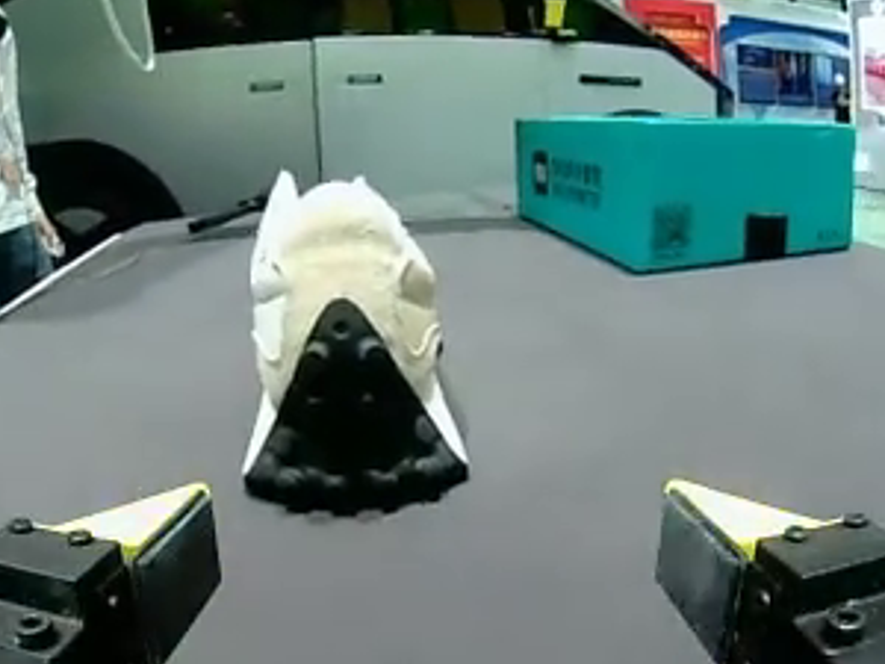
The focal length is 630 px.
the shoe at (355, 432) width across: 2.9 inches
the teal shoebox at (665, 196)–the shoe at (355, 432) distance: 16.3 inches
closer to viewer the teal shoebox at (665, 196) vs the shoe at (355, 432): The shoe
